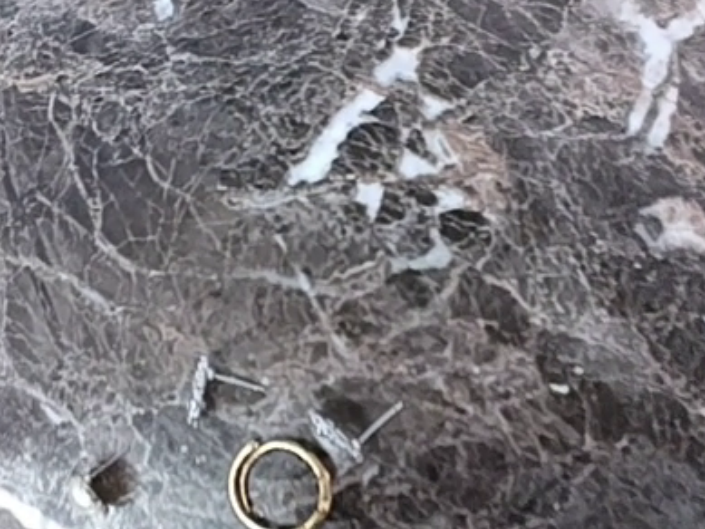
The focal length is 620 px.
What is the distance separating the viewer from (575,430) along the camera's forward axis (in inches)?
4.41

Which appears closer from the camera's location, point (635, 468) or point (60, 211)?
point (635, 468)

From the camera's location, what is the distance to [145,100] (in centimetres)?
13.3

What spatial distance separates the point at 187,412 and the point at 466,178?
7.3 cm

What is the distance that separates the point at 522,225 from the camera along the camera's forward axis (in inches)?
4.69

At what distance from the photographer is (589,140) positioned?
120mm

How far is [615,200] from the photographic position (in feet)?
0.39

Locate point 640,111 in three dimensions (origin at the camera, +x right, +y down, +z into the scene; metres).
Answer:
(0.061, -0.032, 0.119)

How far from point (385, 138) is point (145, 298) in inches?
2.36

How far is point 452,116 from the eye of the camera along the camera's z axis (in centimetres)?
12.4

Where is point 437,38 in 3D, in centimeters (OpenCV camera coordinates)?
(1.8, -4.8, 12.7)

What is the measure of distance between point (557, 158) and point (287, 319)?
63mm

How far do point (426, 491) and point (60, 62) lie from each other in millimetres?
131

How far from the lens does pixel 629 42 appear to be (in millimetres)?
122

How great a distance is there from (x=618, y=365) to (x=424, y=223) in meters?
0.05

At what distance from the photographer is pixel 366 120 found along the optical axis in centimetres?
12.6

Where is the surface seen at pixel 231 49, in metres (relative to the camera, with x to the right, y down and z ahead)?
(-0.027, -0.048, 0.132)

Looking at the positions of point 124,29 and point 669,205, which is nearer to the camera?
point 669,205

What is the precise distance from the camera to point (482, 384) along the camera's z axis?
116 mm
